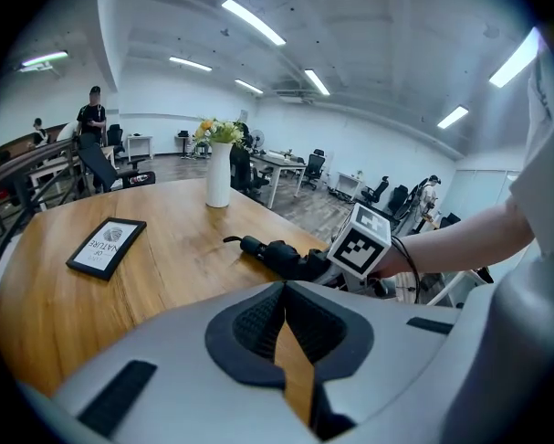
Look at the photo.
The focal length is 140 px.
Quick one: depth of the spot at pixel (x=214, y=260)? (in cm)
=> 30.6
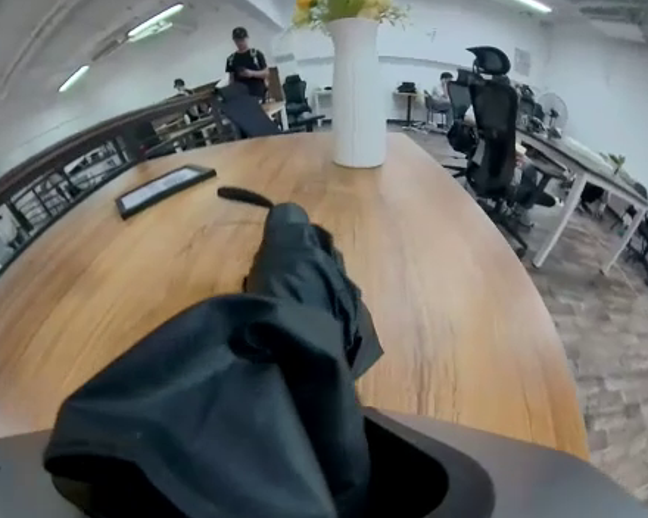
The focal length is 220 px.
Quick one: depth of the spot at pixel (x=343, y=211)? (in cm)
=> 28.9
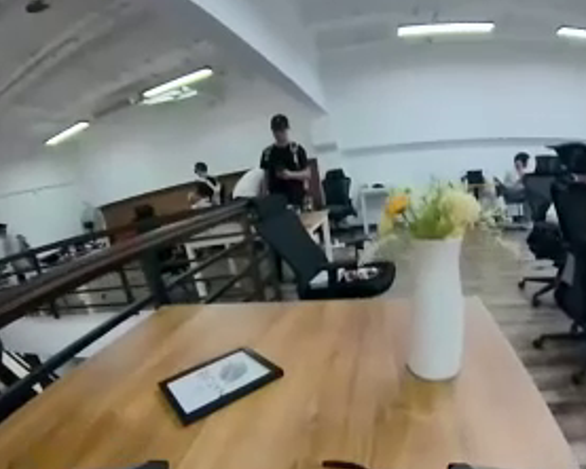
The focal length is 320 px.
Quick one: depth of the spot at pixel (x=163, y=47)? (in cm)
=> 419.7
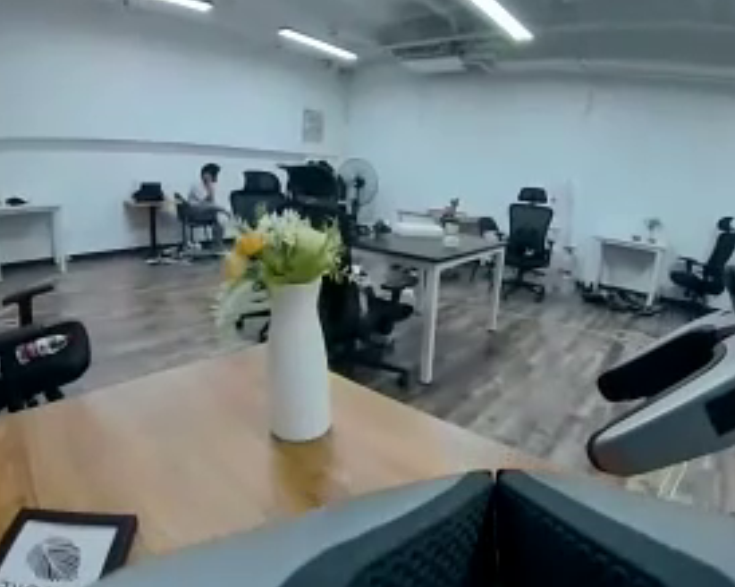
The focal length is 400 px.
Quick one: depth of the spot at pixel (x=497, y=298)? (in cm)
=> 332.2
